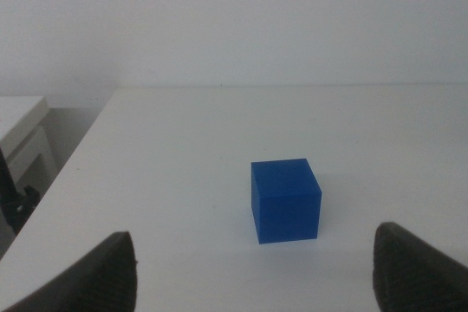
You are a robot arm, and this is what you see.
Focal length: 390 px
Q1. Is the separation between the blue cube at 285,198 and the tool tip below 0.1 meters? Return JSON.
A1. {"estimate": false}

